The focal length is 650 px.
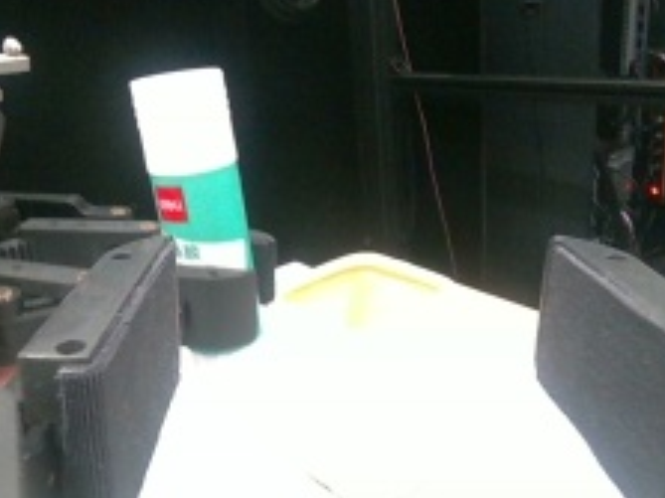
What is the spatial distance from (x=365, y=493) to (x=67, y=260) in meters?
0.199

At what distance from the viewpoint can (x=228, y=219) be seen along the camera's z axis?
0.183 meters

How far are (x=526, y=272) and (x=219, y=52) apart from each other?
926 mm

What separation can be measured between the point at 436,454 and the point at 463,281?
135.4 centimetres

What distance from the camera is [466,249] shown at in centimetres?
165.1

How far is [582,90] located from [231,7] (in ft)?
2.408

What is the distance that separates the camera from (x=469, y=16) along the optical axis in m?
1.398

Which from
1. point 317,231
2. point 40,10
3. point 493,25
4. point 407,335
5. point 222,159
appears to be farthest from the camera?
point 317,231

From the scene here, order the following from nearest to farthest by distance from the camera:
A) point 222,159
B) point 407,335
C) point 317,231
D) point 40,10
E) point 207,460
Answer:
point 222,159 → point 407,335 → point 207,460 → point 40,10 → point 317,231

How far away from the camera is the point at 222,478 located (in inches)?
14.57

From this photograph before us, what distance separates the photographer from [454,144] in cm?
155.5

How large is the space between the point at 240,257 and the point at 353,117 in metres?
1.478

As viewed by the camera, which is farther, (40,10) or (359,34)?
(359,34)

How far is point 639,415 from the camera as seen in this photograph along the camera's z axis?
6.5 centimetres

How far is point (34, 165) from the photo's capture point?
120.6cm

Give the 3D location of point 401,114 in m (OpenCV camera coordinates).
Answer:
(0.163, -0.324, 1.576)

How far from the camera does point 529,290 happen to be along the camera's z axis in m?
1.692

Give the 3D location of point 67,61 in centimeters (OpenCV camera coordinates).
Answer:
(-50.6, -35.9, 119.6)

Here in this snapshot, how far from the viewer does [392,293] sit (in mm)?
381

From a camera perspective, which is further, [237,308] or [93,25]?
[93,25]

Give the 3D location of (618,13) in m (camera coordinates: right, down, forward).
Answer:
(0.851, -0.704, 1.980)

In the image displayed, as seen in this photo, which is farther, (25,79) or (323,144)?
(323,144)

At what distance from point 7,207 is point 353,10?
139.7 cm
